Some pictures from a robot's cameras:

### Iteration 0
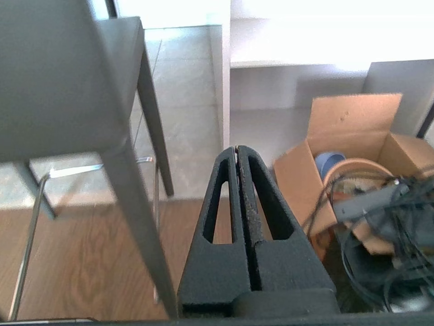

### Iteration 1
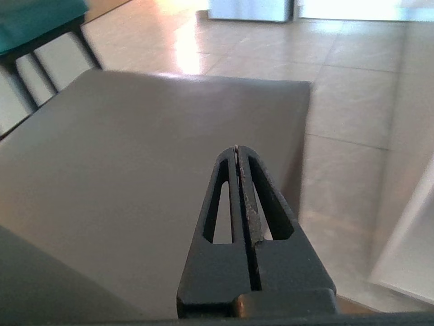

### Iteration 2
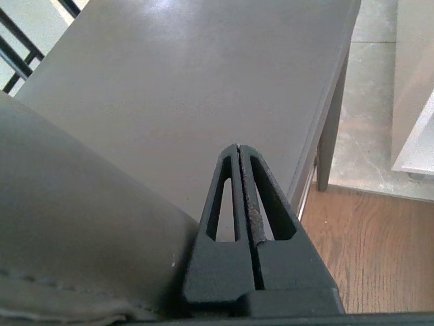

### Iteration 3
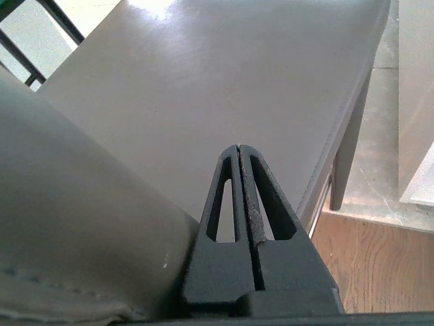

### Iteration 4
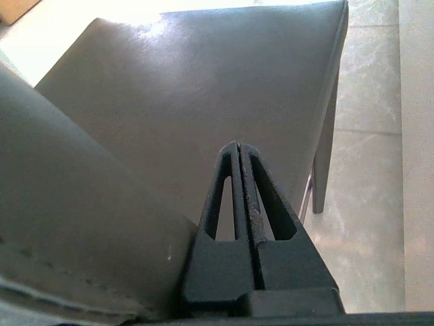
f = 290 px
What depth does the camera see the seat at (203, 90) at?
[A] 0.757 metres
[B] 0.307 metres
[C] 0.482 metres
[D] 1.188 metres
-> B
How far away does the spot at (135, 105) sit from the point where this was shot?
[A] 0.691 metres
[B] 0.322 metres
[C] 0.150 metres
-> B
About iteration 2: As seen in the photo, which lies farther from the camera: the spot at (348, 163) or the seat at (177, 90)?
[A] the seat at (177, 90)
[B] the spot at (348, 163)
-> B
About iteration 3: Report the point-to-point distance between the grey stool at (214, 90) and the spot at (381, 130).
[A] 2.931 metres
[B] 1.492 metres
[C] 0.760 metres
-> C
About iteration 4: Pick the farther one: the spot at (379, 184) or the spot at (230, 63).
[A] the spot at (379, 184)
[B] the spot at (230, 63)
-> A
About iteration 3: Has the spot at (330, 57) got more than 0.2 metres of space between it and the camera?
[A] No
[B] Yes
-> B
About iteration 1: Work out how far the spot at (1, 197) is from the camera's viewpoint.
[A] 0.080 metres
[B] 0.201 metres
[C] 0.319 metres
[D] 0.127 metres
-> C
